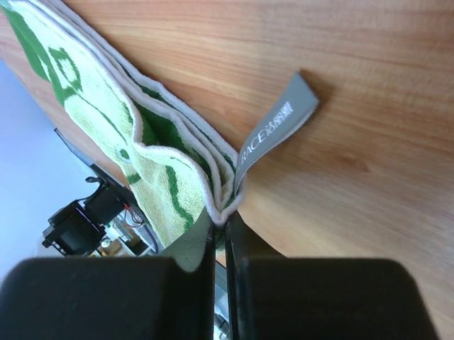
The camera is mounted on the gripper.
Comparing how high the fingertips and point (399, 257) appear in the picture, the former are higher.
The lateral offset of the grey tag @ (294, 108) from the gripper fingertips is 23 mm right.
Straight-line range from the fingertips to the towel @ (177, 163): 33 mm.
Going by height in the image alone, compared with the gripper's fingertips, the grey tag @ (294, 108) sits higher.
